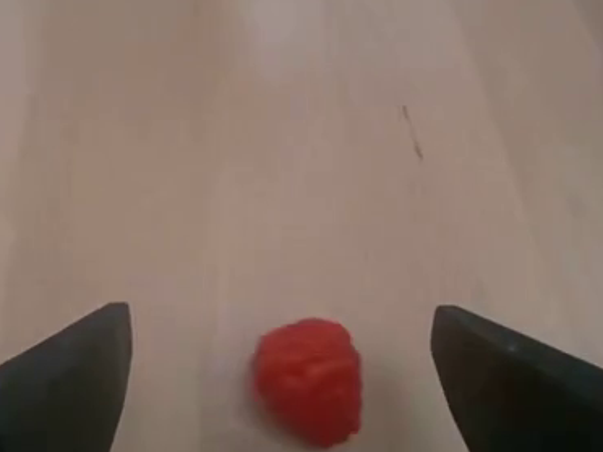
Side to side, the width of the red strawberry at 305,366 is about 0.9 inches.
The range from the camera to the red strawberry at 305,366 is 4.2 inches.
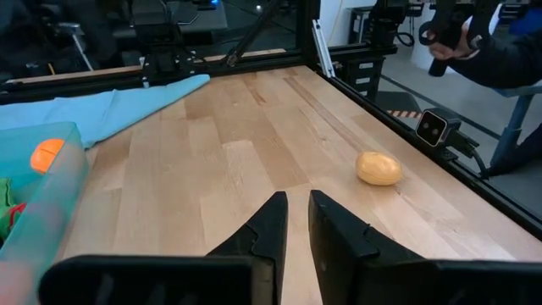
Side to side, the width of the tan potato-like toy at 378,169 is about 2.1 inches.
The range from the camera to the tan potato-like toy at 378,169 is 13.2 inches.
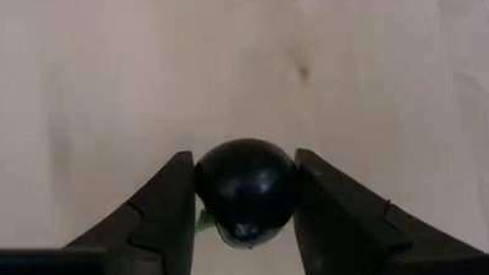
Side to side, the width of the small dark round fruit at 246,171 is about 0.9 inches.
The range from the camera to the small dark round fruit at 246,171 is 3.5 inches.
